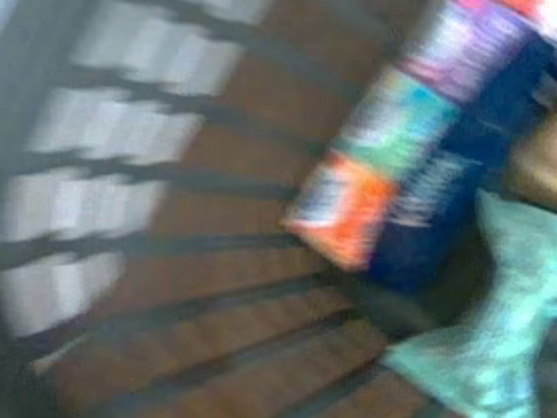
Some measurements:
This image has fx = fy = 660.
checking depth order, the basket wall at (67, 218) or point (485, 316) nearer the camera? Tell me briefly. The basket wall at (67, 218), it seems.
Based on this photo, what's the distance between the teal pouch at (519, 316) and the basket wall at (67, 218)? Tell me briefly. It's about 236 mm.
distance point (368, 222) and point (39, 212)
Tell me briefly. Roughly 174 mm.
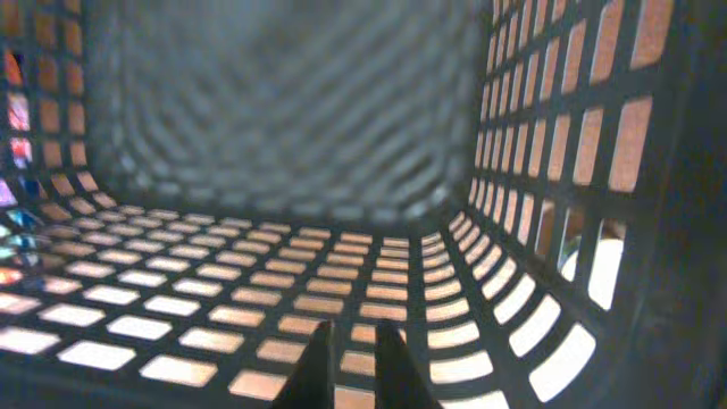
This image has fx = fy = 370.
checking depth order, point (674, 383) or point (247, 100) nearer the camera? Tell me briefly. Point (674, 383), it seems.
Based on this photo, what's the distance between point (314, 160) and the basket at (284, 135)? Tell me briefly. It's about 37 mm.
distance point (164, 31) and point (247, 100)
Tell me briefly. Roughly 103 mm.
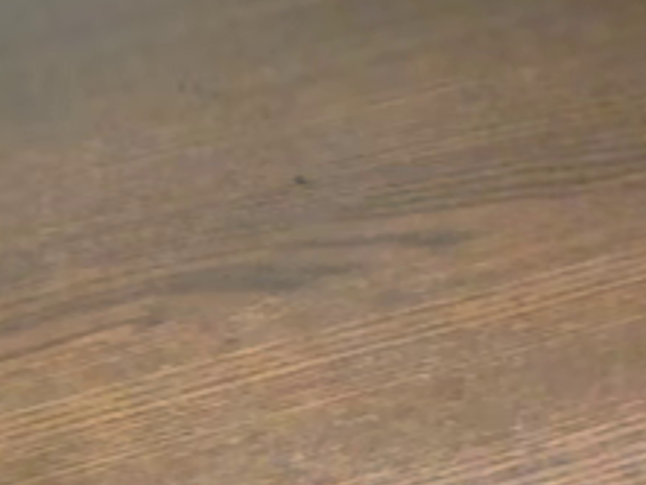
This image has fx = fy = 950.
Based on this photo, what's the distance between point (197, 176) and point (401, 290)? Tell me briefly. It's about 78 mm.
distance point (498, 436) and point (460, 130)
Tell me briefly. Roughly 120 mm.
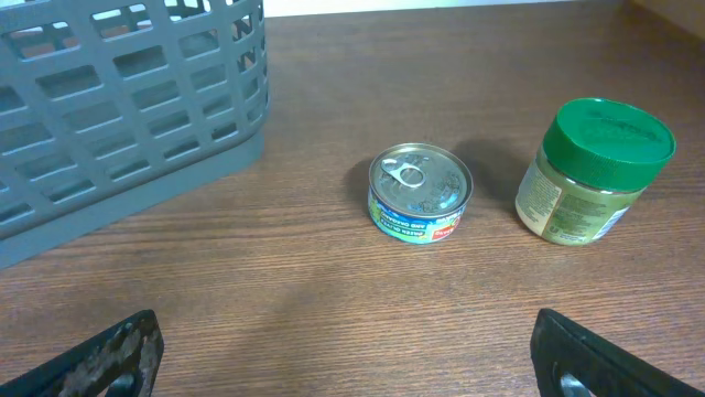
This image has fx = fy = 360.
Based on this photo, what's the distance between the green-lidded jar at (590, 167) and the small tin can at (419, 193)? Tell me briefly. It's about 106 mm.
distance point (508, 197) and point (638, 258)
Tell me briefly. Roughly 97 mm.
